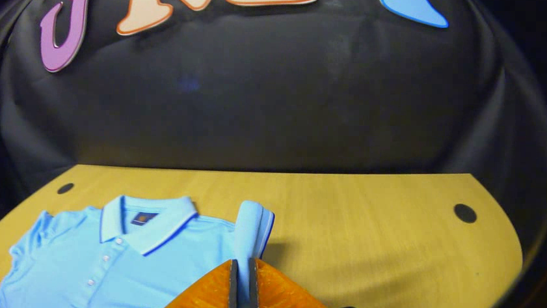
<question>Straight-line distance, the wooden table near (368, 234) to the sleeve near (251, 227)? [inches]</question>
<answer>7.1 inches</answer>
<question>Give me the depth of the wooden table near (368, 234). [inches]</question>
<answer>9.3 inches</answer>
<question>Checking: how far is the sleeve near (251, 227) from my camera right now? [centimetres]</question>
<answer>14.8 centimetres</answer>
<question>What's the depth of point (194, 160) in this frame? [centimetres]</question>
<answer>40.9 centimetres</answer>
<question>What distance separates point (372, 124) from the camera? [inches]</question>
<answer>13.2 inches</answer>
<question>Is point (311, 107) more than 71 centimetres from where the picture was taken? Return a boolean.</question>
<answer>false</answer>
